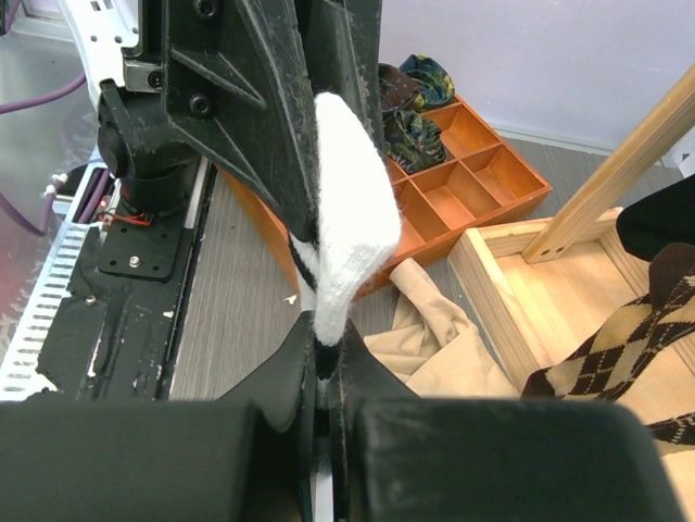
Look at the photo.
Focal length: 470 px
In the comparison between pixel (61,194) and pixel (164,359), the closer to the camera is pixel (164,359).
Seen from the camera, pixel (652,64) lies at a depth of 707 millimeters.
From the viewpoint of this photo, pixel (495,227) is 526 millimeters away.
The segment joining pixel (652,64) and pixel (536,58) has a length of 174 millimeters.
